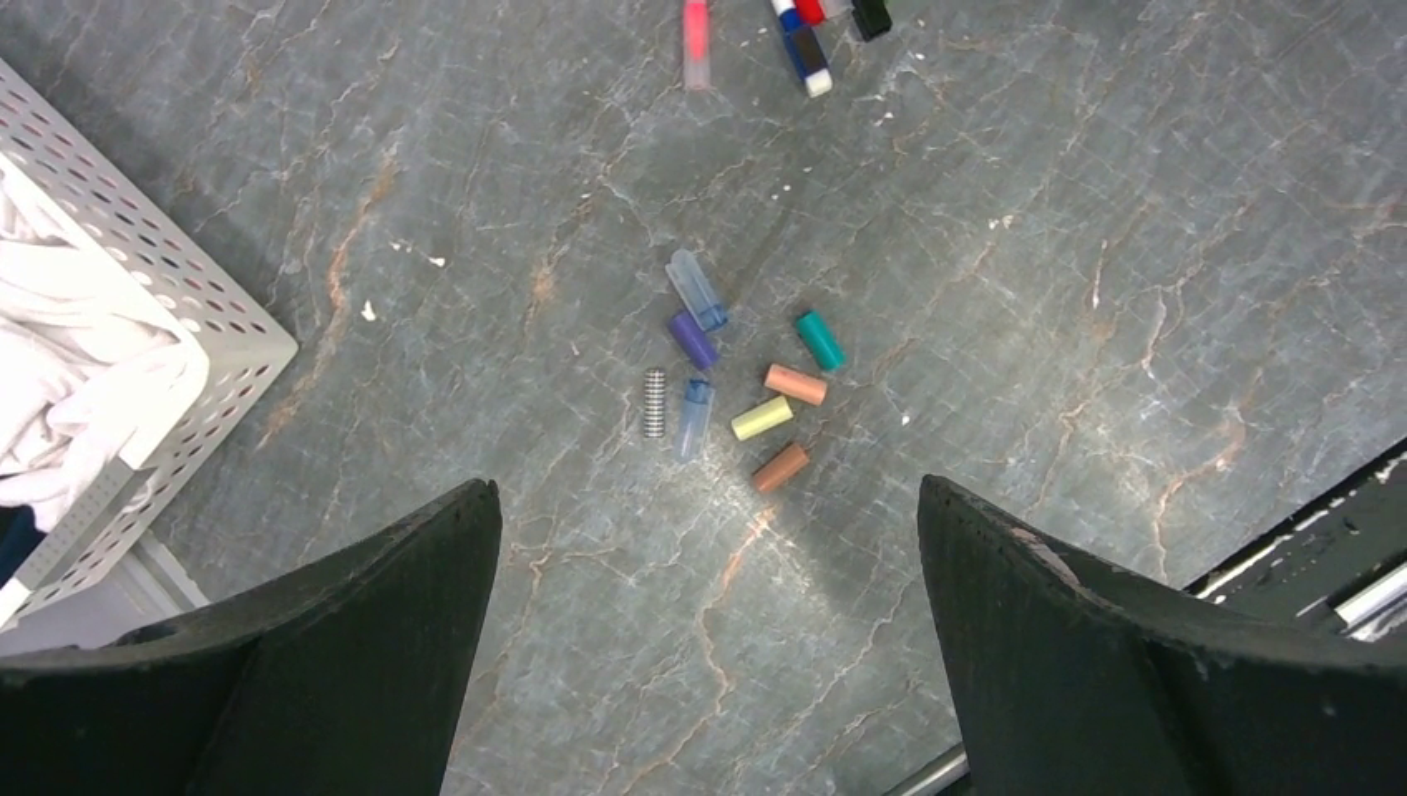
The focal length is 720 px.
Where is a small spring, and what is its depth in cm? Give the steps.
Pixel: (657, 372)
Edges: (655, 368), (655, 438)
Apparent size = 438 - 368 = 70 px
Actual size ≈ 3.6 cm
Depth = focal length × actual size / apparent size = 720 × 3.6 / 70 = 37.0 cm
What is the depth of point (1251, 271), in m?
0.35
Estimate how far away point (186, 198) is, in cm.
38.0
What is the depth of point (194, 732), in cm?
6.1
